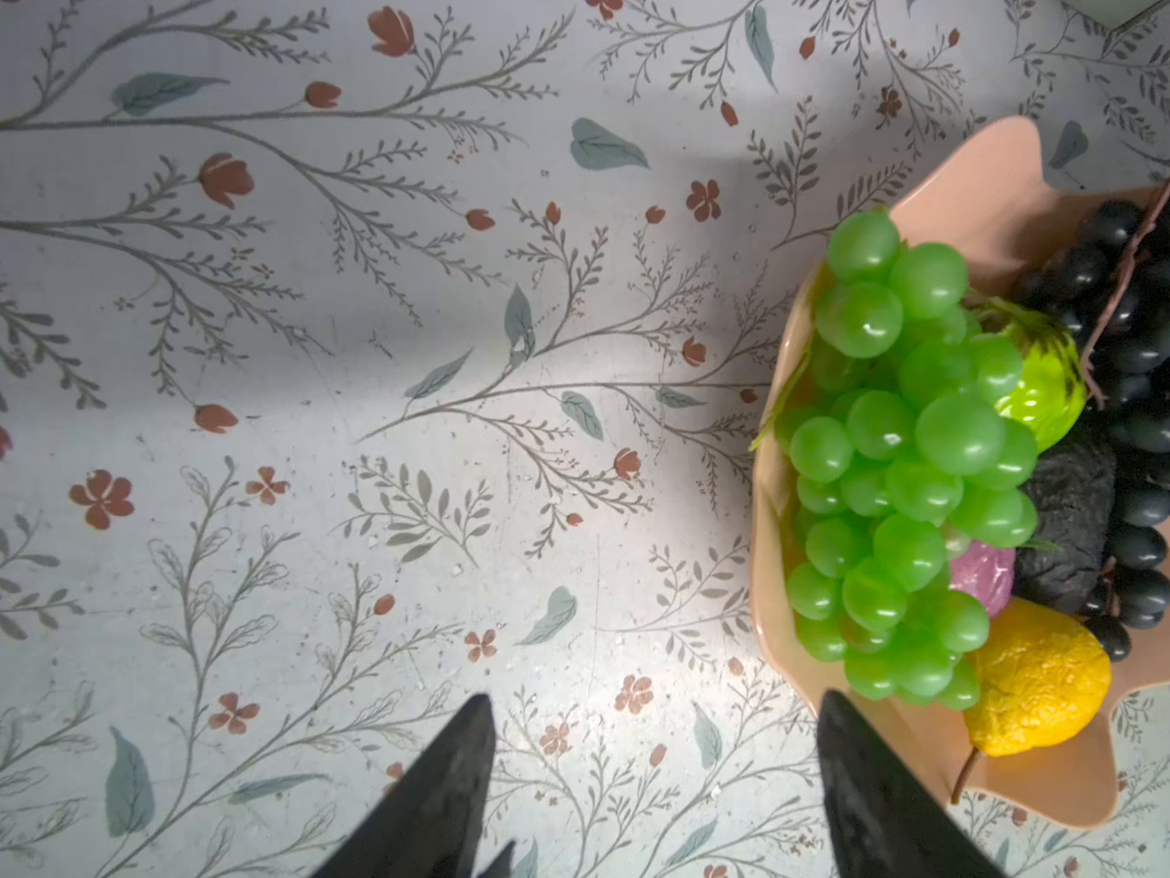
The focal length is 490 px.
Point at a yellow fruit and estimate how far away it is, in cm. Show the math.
Pixel: (1040, 663)
Endpoints: (983, 752), (1076, 622)
Span in pixels = sqrt((1076 - 983)^2 + (752 - 622)^2) = 160 px
Actual span ≈ 5.9 cm
Depth = focal length * actual span / span in pixels = 490 * 5.9 / 160 = 18.1 cm
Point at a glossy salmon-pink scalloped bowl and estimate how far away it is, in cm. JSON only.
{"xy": [986, 205], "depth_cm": 19.3}
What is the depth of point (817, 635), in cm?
16.2
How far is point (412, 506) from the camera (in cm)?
18.5
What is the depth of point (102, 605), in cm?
16.1
